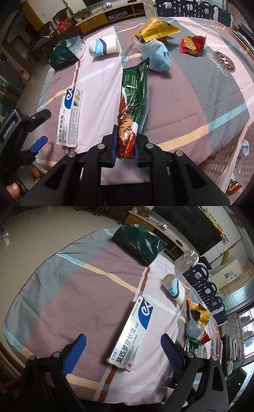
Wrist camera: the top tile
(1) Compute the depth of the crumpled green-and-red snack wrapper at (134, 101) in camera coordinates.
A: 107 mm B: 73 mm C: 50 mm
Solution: A: 107 mm
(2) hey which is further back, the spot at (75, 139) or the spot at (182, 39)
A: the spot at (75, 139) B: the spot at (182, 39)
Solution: B: the spot at (182, 39)
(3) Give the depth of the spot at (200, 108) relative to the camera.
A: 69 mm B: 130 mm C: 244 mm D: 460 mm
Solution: B: 130 mm
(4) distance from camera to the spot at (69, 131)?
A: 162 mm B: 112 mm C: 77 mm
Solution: A: 162 mm
